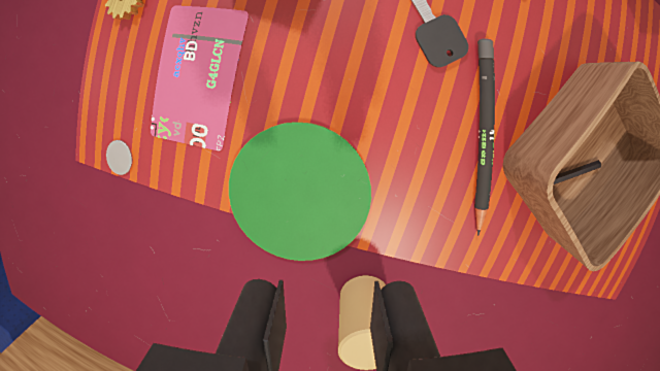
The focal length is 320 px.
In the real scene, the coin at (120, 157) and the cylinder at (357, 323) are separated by 7.5 inches, point to point.
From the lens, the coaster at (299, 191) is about 7.3 inches away.
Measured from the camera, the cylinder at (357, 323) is 6.3 inches away.
